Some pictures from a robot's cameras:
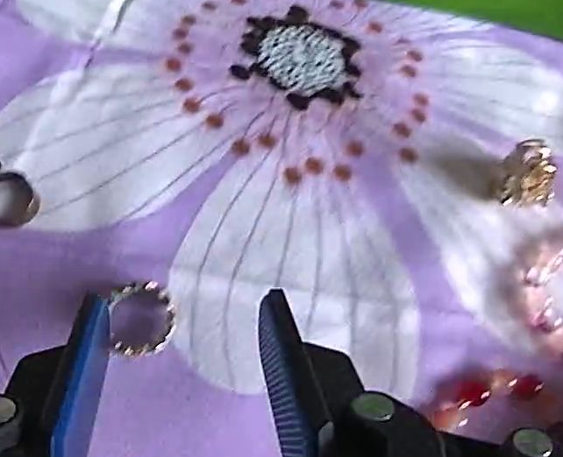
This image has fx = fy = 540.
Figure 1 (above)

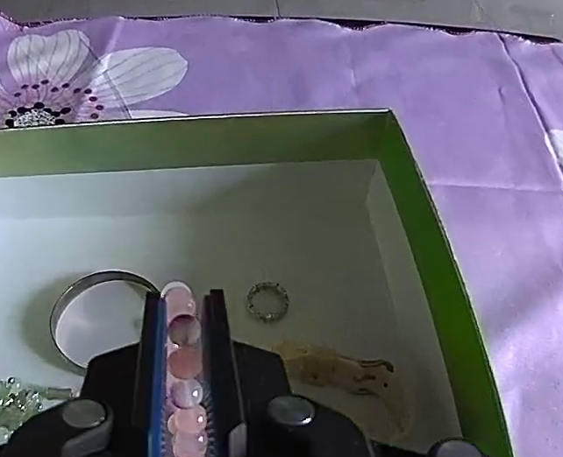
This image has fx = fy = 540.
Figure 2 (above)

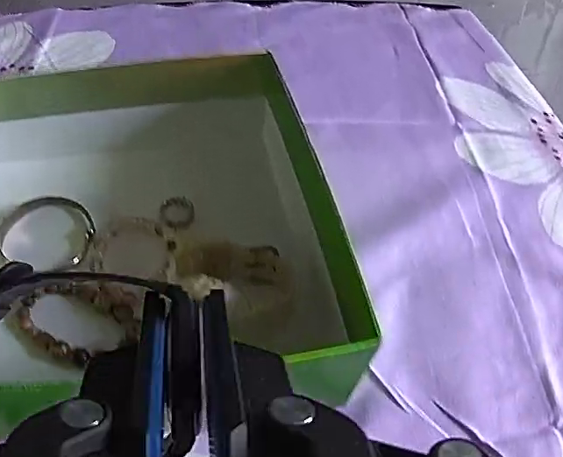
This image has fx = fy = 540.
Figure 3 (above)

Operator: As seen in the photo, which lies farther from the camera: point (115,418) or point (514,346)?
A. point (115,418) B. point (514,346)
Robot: B.
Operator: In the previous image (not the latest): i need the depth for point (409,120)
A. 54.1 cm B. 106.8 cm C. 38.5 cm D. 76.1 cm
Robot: C.
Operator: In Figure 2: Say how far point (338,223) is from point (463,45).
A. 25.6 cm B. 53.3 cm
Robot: A.
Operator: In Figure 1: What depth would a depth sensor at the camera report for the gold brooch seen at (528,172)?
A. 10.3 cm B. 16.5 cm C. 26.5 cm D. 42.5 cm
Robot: B.
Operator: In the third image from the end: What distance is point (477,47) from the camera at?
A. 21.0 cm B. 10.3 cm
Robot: A.
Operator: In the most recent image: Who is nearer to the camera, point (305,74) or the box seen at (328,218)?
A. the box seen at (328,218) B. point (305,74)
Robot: A.
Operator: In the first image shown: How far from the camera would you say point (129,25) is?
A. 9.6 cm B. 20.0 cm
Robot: B.
